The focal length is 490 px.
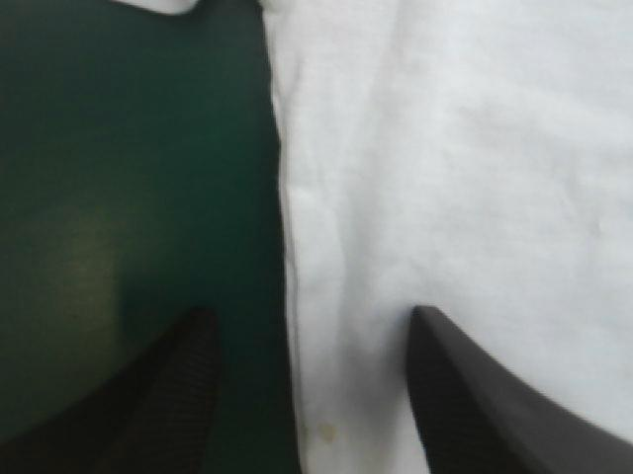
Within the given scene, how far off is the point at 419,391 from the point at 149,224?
7.2cm

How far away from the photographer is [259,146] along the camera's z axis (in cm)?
11.2

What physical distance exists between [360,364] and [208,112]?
0.07m

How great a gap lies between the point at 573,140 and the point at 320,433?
0.304ft

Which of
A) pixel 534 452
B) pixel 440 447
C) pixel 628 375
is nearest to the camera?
pixel 534 452

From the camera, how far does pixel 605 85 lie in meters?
0.11

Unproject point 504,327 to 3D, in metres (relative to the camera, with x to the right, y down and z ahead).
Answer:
(0.047, 0.028, 0.120)

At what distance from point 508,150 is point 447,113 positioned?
0.02 metres

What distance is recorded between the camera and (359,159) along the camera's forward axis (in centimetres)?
11.2

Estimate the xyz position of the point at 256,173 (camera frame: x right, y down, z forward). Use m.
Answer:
(-0.013, -0.009, 0.113)

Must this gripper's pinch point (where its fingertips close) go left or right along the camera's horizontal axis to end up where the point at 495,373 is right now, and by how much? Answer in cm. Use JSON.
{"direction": "right", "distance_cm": 3.0}

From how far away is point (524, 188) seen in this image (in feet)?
0.38

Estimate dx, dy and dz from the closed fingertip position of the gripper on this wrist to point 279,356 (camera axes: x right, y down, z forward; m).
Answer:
(-0.010, 0.004, 0.000)

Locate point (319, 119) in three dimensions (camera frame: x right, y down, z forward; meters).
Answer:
(0.002, -0.021, 0.111)

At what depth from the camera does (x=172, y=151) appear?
0.366ft

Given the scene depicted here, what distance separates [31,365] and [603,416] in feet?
0.46

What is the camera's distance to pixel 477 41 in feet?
0.36

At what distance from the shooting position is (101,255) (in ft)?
0.38

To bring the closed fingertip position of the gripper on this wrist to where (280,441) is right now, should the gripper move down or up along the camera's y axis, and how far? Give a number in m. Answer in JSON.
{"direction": "down", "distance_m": 0.026}

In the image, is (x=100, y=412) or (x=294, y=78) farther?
(x=294, y=78)

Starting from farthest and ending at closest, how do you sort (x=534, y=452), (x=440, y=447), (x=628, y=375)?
(x=628, y=375) → (x=440, y=447) → (x=534, y=452)

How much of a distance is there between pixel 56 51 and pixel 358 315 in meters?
0.09

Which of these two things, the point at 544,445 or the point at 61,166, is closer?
the point at 544,445

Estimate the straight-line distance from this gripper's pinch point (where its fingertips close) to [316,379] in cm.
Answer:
0.9

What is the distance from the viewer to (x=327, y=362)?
4.69 inches

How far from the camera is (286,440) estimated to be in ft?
0.41
